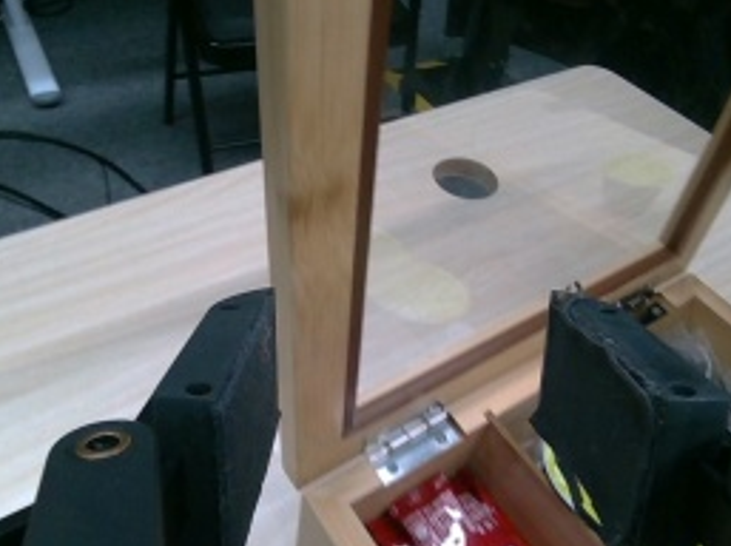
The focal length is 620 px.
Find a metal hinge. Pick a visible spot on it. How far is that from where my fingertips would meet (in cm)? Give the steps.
Where the fingertips would meet: at (413, 351), depth ≈ 11.4 cm
Metal hinge: at (405, 445), depth ≈ 23.2 cm
Ahead = object depth - fingertip depth = 23.2 - 11.4 = 11.8 cm
Right of the fingertips ≈ 0.7 cm
Down from the fingertips ≈ 4.3 cm
Total distance = sqrt(ahead^2 + right^2 + down^2) = sqrt(11.8^2 + 0.7^2 + 4.3^2) = 12.6 cm
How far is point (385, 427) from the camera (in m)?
0.229
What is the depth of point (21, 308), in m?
0.342
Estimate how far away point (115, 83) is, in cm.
160.2
